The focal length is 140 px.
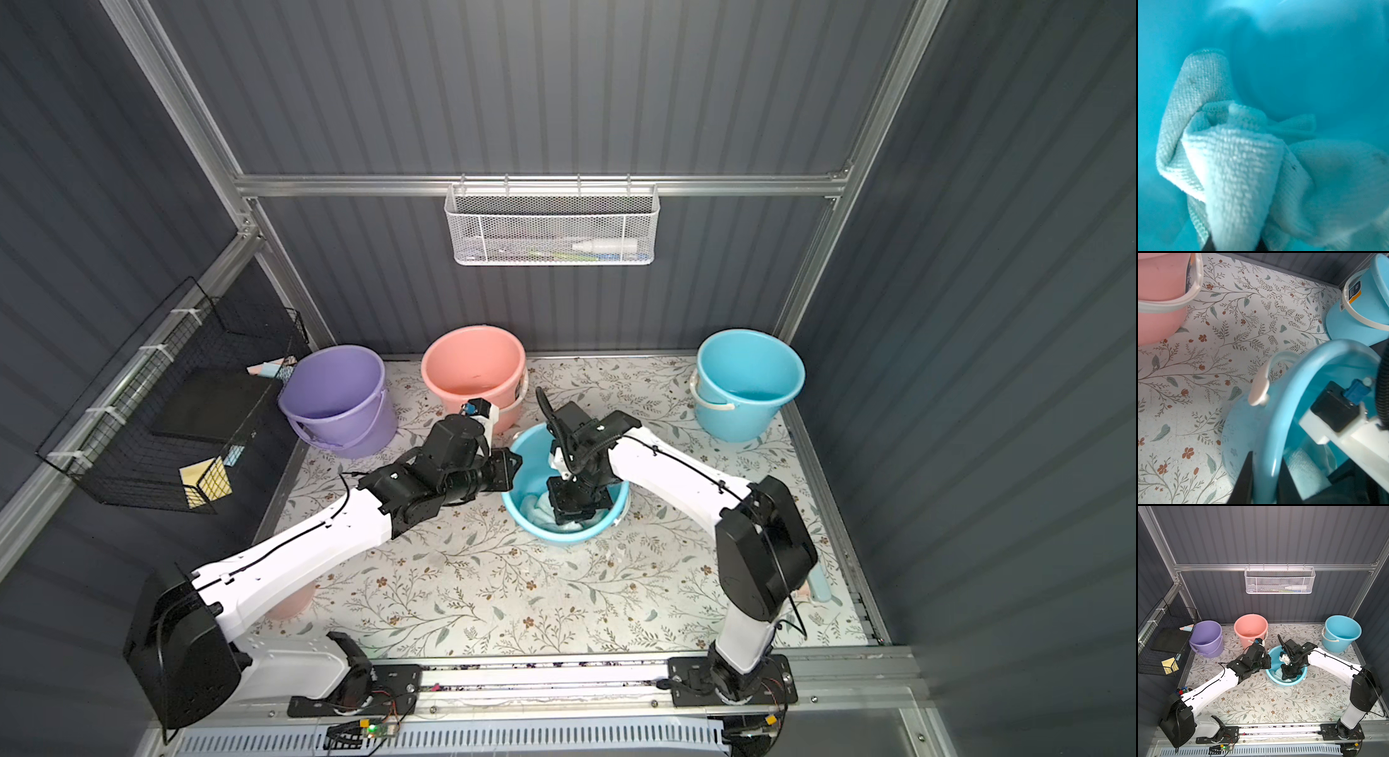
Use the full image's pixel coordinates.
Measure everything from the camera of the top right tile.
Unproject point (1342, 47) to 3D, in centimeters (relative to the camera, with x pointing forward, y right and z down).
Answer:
(12.7, 6.2, -5.9)

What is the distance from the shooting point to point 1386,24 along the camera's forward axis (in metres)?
0.118

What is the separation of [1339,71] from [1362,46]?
0.068 feet

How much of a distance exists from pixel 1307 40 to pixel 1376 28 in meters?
0.046

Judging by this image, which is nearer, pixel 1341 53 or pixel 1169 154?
pixel 1169 154

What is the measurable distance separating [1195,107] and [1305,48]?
0.343ft

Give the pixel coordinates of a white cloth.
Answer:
[1233, 156]

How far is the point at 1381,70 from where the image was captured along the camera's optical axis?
0.425 feet

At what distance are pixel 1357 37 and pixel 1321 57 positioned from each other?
0.086ft

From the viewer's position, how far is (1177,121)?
2.90 inches

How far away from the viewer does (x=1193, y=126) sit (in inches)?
2.84

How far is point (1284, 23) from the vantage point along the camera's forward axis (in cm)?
12.1

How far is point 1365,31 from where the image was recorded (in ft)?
0.399

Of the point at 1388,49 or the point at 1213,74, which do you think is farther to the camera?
the point at 1388,49

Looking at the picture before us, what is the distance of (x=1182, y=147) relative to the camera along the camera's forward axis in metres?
0.074

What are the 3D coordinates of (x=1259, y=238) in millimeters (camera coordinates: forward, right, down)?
(70, -3, 51)

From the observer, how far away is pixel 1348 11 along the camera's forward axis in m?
0.118

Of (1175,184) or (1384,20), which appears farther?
(1384,20)
